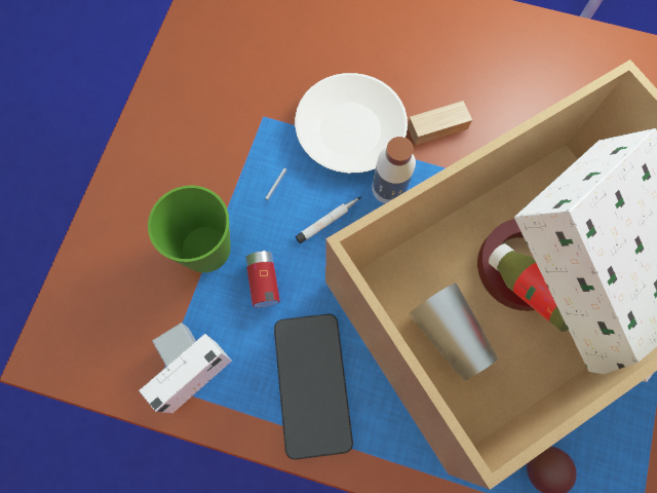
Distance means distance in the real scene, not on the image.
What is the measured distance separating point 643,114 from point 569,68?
8.38 inches

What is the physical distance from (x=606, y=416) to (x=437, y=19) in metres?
0.573

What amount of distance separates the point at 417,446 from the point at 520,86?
498 mm

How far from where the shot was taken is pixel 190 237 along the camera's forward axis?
71.9 centimetres

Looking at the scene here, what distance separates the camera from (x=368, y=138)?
0.763 m

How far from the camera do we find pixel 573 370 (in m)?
0.675

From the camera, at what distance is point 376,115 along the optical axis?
2.538 feet

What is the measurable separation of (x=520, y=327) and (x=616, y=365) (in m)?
0.140

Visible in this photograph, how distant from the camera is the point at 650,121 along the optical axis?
616 millimetres

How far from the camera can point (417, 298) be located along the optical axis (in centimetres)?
69.9

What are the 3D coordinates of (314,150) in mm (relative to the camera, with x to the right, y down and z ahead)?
(-18, -124, 742)

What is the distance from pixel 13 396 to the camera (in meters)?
1.304

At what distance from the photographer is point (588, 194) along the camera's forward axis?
1.672 feet

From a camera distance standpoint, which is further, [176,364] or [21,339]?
[21,339]

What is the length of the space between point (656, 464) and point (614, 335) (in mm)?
219

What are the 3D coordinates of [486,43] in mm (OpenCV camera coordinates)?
(224, -288, 815)

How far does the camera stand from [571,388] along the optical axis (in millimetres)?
614

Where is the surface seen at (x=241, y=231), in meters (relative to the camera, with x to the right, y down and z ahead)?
(-0.110, -0.019, 0.727)

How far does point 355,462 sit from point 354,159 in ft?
1.220

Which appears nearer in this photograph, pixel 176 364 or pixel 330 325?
pixel 176 364
